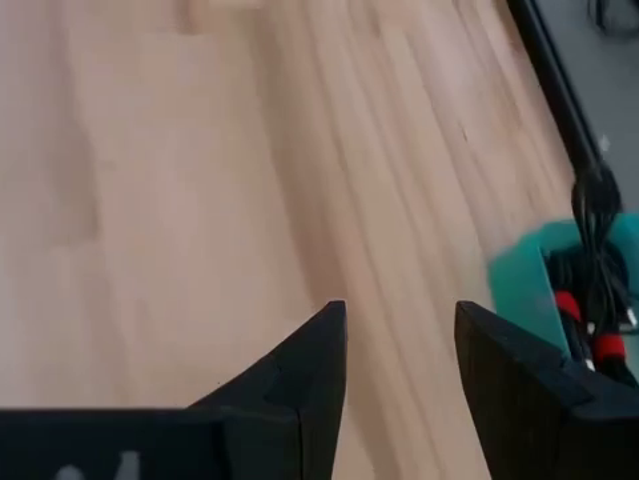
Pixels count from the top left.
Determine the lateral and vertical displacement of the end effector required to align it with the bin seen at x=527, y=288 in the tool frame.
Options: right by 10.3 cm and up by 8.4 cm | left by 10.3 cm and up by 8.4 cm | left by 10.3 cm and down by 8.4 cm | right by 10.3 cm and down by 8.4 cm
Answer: right by 10.3 cm and down by 8.4 cm
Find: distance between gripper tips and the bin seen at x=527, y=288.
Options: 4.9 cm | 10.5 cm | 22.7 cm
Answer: 22.7 cm
